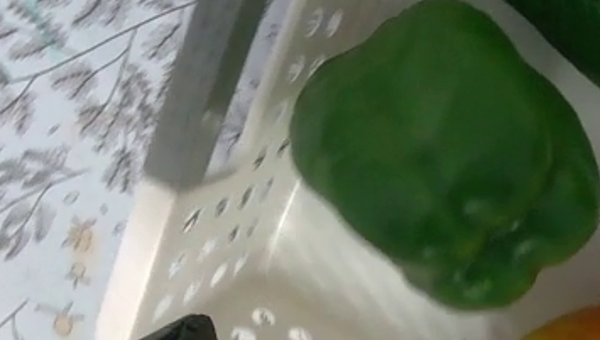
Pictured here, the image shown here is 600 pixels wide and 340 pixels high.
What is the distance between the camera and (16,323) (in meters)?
0.333

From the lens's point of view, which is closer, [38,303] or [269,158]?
[269,158]

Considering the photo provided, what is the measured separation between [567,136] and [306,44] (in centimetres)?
8.6

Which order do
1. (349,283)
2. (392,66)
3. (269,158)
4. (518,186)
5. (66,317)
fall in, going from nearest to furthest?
(518,186) < (392,66) < (269,158) < (349,283) < (66,317)

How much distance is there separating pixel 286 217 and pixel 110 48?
90 millimetres

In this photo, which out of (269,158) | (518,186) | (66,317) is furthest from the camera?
(66,317)

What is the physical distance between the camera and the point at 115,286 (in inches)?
8.12

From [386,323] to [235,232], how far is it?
2.66 inches

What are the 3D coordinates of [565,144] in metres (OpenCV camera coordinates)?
(0.062, -0.006, 0.164)

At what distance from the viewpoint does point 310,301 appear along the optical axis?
0.275 m

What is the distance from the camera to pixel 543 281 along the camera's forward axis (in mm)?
243

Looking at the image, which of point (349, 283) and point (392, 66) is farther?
point (349, 283)

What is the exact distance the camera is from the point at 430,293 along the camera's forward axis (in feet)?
0.569

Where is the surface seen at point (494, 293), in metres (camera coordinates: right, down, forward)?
(0.046, 0.029, 0.165)

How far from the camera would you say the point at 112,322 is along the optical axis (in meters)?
0.209

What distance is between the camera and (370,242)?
17.6 cm

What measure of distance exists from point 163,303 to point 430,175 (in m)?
0.096

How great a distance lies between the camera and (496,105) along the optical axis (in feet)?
0.528

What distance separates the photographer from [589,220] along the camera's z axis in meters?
0.162

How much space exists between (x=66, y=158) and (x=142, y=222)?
0.394ft

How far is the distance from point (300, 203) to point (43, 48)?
115 millimetres

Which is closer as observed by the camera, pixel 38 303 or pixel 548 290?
pixel 548 290

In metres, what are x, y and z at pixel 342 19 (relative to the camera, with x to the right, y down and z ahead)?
(0.014, -0.047, 0.235)
